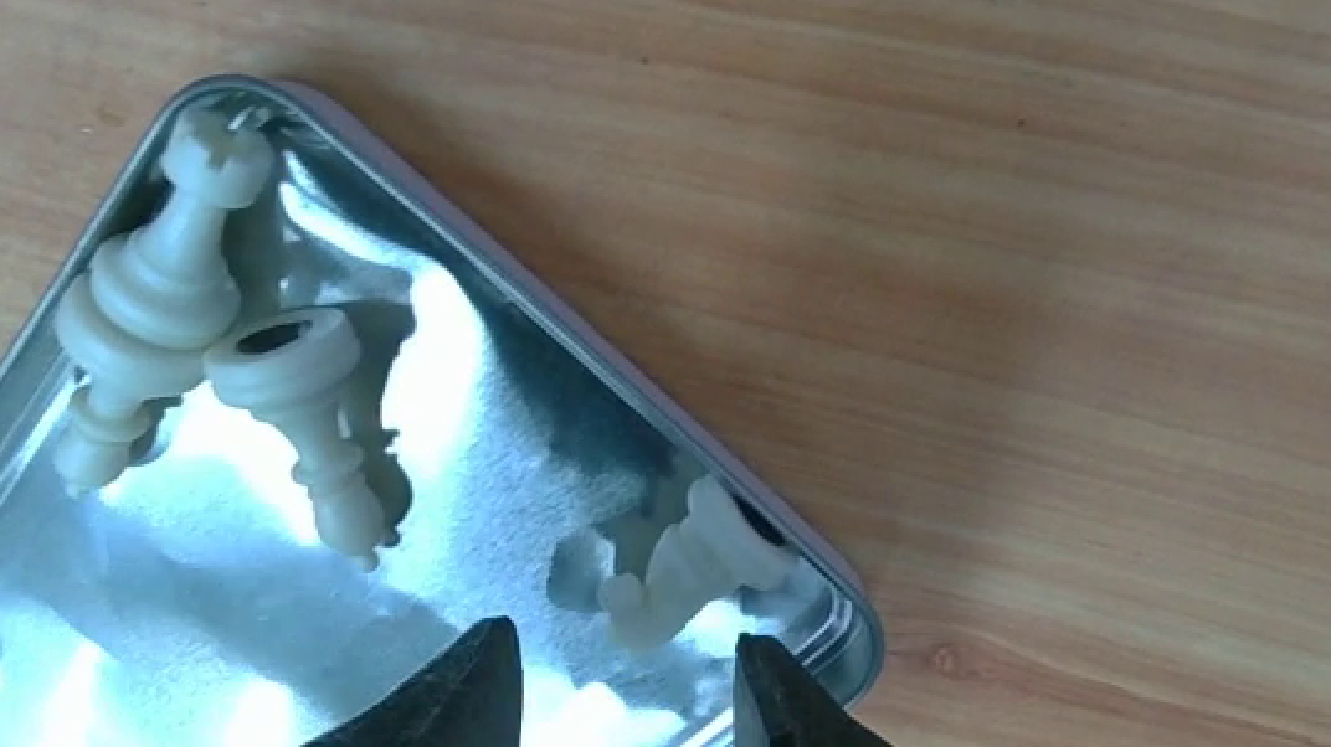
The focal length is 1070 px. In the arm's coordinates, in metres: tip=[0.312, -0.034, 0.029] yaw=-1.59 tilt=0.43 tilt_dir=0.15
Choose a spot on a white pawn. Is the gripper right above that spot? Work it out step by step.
White pawn: at (716, 559)
Spot straight below the gripper: (631, 603)
Gap right in the image ≈ 0.013 m
Gap up in the image ≈ 0.009 m
Image right, in the arm's axes = (cos(yaw), sin(yaw)) = (cos(-1.59), sin(-1.59)) = (-0.019, -1.000)
Image up, in the arm's axes = (-sin(yaw), cos(yaw)) = (1.000, -0.019)
Move = gap right × image right + gap up × image up = 0.013 × (-0.019, -1.000) + 0.009 × (1.000, -0.019) = (0.009, -0.013) m
Target = tip + move = (0.312, -0.034) + (0.009, -0.013) = (0.321, -0.047) m
Distance to move = √(0.009² + (-0.013)²) = 0.016 m
Lined up (within 0.02 m)? 0.016 < 0.02, so yes
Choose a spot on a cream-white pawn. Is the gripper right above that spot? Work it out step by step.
Cream-white pawn: at (145, 313)
Spot straight below the gripper: (631, 603)
Gap right in the image ≈ -0.059 m
Gap up in the image ≈ 0.048 m
Image right, in the arm's axes = (cos(yaw), sin(yaw)) = (cos(-1.59), sin(-1.59)) = (-0.019, -1.000)
Image up, in the arm's axes = (-sin(yaw), cos(yaw)) = (1.000, -0.019)
Move = gap right × image right + gap up × image up = -0.059 × (-0.019, -1.000) + 0.048 × (1.000, -0.019) = (0.049, 0.058) m
Target = tip + move = (0.312, -0.034) + (0.049, 0.058) = (0.361, 0.024) m
Distance to move = √(0.049² + 0.058²) = 0.076 m
Lined up (within 0.02 m)? 0.076 ≥ 0.02, so no
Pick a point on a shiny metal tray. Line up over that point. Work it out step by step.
Shiny metal tray: at (160, 641)
Spot straight below the gripper: (631, 603)
Gap right in the image ≈ -0.079 m
Gap up in the image ≈ -0.012 m
Image right, in the arm's axes = (cos(yaw), sin(yaw)) = (cos(-1.59), sin(-1.59)) = (-0.019, -1.000)
Image up, in the arm's axes = (-sin(yaw), cos(yaw)) = (1.000, -0.019)
Move = gap right × image right + gap up × image up = -0.079 × (-0.019, -1.000) + (-0.012) × (1.000, -0.019) = (-0.010, 0.079) m
Target = tip + move = (0.312, -0.034) + (-0.010, 0.079) = (0.302, 0.045) m
Distance to move = √((-0.010)² + 0.079²) = 0.080 m
Lined up to begin with (within 0.02 m)? 0.080 ≥ 0.02, so no
